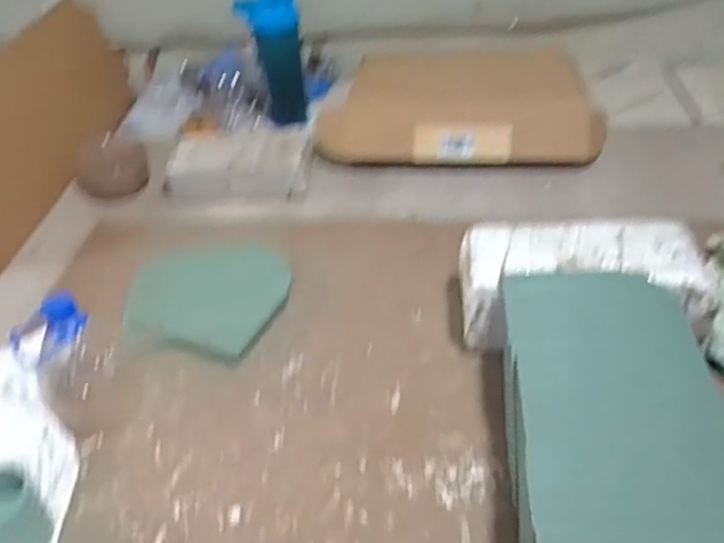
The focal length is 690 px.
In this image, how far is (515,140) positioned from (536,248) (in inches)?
14.47

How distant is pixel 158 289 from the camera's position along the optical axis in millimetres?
808

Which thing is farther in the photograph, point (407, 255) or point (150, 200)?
point (150, 200)

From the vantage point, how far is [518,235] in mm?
744

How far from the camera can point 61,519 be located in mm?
616

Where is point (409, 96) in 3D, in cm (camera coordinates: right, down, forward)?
(7.7, -28.3, 111.0)

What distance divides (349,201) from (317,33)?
49.2 cm

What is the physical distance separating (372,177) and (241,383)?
17.85 inches

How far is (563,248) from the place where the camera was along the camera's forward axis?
715 mm

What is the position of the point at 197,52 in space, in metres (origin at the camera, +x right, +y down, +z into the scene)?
(-0.343, -0.456, 1.434)

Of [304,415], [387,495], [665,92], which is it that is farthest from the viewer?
[665,92]

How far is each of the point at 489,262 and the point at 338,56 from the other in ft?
2.601

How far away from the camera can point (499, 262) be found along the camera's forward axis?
2.314 ft

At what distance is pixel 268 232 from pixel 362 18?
580 millimetres

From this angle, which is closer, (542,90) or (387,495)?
(387,495)

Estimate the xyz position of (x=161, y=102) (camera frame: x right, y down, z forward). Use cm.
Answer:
(-38.8, -32.8, 133.3)

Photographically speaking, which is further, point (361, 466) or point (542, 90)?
point (542, 90)

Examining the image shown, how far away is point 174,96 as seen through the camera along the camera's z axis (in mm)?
1338

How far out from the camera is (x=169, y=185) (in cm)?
105.8

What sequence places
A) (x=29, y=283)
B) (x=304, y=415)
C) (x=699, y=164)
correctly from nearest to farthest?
(x=304, y=415), (x=29, y=283), (x=699, y=164)

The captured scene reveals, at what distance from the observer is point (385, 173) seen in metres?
1.071

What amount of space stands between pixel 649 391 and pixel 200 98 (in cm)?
104.3

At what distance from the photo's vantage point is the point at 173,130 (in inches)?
50.78
